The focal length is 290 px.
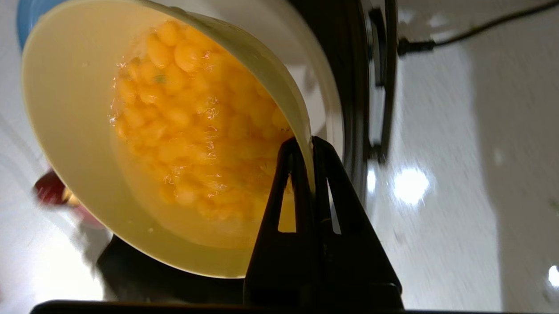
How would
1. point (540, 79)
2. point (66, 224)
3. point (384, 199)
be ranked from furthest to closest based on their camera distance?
1. point (66, 224)
2. point (384, 199)
3. point (540, 79)

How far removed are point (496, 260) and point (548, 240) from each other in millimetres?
56

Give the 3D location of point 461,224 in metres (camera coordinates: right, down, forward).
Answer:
(0.221, 0.082, 0.348)

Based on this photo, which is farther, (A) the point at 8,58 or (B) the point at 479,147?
(A) the point at 8,58

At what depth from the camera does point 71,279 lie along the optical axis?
2.126 ft

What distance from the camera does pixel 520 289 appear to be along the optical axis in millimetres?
333

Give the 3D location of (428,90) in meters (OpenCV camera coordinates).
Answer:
(0.168, -0.076, 0.323)

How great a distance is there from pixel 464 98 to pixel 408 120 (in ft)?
0.20

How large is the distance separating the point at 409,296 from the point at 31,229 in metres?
0.80

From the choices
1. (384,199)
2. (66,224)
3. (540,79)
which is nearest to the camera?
(540,79)

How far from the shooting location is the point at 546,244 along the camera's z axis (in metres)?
0.31

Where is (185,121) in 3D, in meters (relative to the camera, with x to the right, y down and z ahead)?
(-0.051, -0.019, 0.155)

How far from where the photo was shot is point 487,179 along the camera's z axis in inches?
12.63

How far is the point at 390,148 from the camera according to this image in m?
0.36

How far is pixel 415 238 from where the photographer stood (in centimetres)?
38.3

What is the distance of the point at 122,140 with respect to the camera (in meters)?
0.17

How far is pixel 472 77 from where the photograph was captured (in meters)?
0.30

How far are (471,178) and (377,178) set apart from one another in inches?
4.11

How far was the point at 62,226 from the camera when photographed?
61.3cm

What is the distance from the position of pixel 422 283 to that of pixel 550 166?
0.21 metres

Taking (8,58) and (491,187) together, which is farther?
(8,58)

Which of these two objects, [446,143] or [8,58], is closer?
[446,143]

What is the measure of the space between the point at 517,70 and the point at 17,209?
0.94 meters
